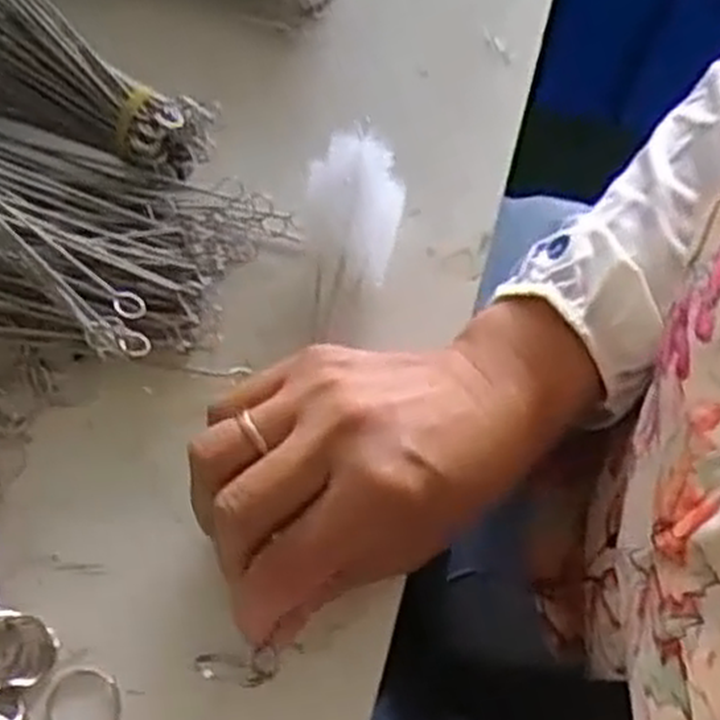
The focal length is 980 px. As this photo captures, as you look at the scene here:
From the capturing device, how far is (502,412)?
1.046ft

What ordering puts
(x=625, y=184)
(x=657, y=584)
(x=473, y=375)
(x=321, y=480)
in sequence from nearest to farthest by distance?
(x=657, y=584)
(x=321, y=480)
(x=473, y=375)
(x=625, y=184)

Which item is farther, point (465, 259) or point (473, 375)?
point (465, 259)

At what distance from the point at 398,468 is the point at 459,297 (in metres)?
0.122

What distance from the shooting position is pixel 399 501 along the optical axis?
0.950 ft

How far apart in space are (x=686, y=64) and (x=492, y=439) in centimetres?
94.4

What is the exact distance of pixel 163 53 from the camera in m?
0.430

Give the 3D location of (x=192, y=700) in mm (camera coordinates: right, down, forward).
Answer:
(-56, 115, 314)

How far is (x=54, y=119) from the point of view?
1.274 ft

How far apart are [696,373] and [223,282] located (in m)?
0.177

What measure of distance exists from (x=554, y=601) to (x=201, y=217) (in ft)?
0.634

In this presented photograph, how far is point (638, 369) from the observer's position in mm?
337

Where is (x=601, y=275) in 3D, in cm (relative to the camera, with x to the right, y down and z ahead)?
(8.0, -2.6, 33.7)

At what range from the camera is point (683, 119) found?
0.375 m

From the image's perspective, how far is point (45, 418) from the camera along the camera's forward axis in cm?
35.9

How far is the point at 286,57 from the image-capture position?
433 mm

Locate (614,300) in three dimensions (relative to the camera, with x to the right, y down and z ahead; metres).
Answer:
(0.083, -0.018, 0.333)

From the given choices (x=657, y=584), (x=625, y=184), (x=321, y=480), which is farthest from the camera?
(x=625, y=184)

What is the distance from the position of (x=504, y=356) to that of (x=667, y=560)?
10.4 cm

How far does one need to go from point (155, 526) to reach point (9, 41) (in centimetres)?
19.2

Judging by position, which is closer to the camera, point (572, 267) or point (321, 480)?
point (321, 480)

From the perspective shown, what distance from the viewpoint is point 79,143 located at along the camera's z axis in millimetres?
389

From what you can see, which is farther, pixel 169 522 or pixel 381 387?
pixel 169 522
